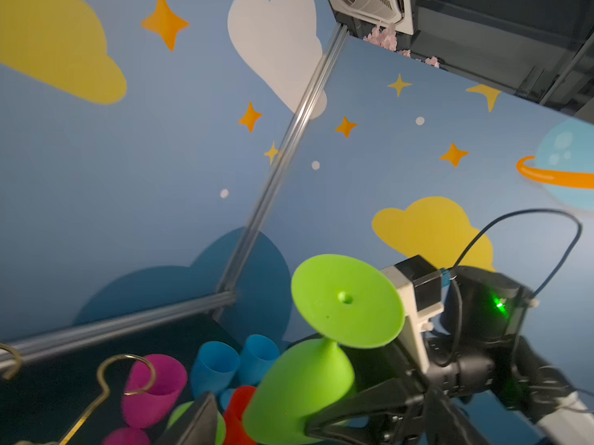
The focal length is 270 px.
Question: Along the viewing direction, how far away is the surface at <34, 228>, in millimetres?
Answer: Depth: 457mm.

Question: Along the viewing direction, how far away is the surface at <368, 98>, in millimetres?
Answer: Depth: 771mm.

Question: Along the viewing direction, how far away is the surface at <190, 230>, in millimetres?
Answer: Depth: 717mm.

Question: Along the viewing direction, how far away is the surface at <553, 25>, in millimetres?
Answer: Depth: 2175mm.

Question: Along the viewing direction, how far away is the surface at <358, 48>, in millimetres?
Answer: Depth: 790mm.

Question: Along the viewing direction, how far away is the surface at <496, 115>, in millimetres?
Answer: Depth: 632mm.

